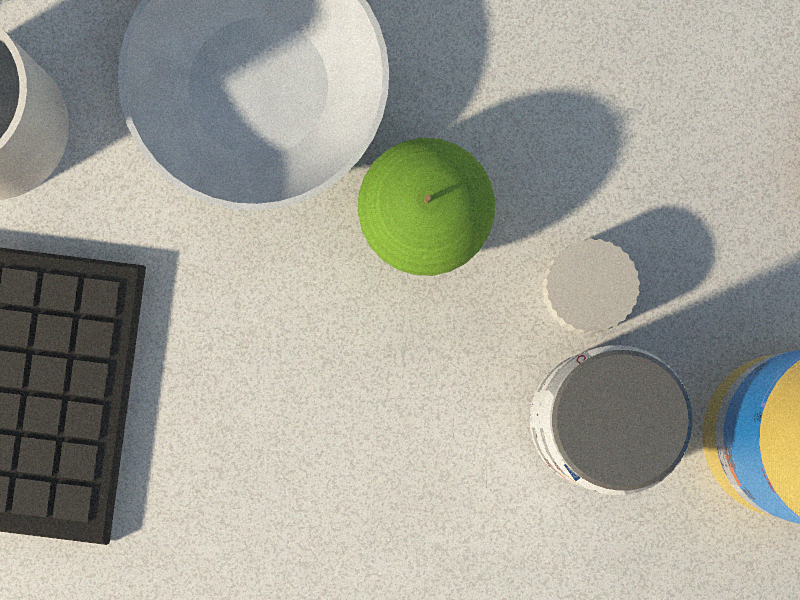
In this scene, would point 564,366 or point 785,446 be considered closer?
point 785,446

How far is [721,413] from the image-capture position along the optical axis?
0.900 metres

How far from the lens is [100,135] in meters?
0.956

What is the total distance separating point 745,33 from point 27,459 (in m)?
0.390

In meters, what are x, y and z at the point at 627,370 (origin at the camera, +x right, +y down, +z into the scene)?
(0.094, 0.029, 0.839)

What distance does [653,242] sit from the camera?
953 millimetres

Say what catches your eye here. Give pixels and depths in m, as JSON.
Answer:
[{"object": "jar", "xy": [612, 420], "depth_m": 0.838}]

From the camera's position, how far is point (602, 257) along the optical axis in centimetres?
92.5

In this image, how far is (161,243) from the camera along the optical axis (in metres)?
0.953

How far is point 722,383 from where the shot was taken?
3.096 feet

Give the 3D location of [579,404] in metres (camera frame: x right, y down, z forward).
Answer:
(0.074, 0.043, 0.839)

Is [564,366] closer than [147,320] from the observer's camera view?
Yes

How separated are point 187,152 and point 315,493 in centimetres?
16.9

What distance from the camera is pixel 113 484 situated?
934 mm

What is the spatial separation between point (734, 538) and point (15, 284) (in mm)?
354

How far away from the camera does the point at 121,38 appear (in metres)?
0.958

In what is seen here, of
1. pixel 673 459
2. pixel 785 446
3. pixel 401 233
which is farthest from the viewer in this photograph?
pixel 401 233

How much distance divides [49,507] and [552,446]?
0.240 meters
